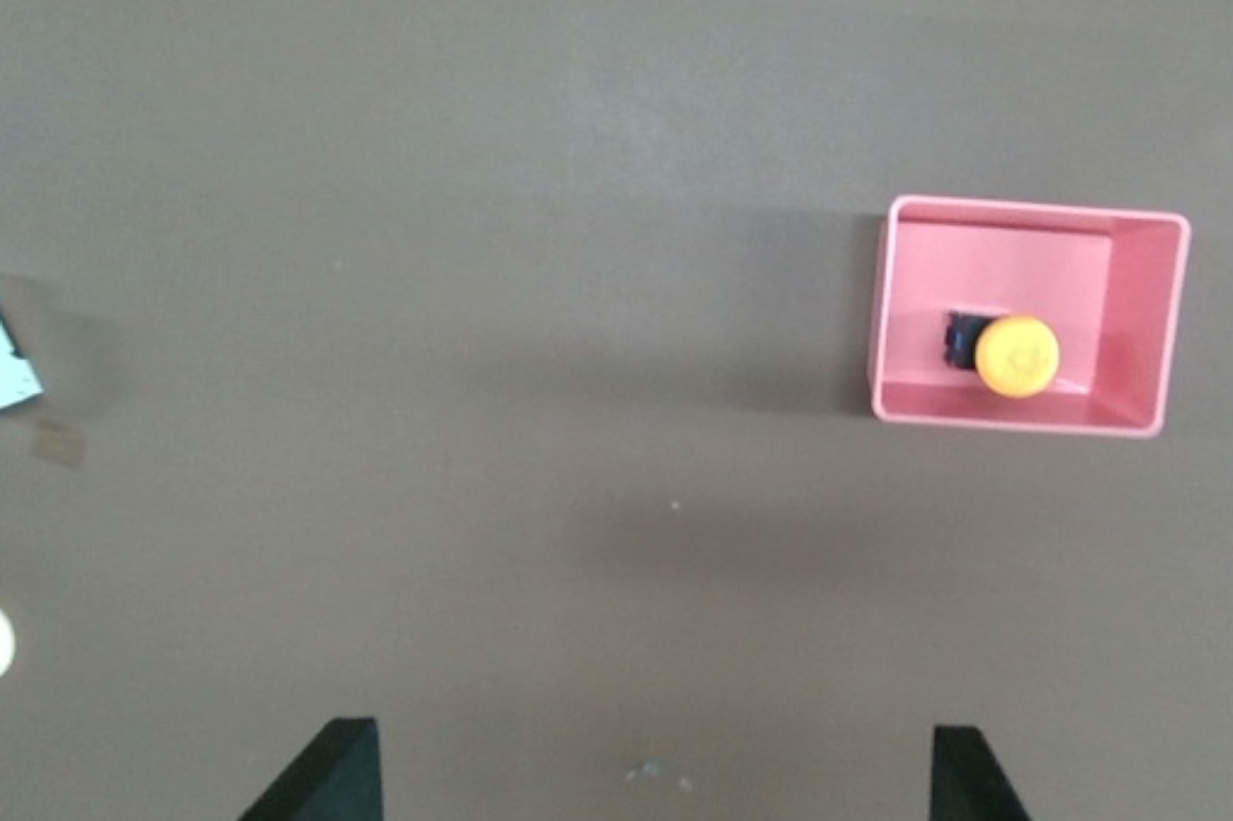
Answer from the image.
If this picture were projected onto a translucent screen, which side would the pink box at [1100, 270] be on for someone watching from behind it: right or left?
=> Left
If the pink box at [1100, 270] were nudged toward the picture's centre line, which way would it travel, left or right?
=> Left
Want the yellow button at [1020, 353] farther from the image centre? Push it from which side, right or left?
=> Left
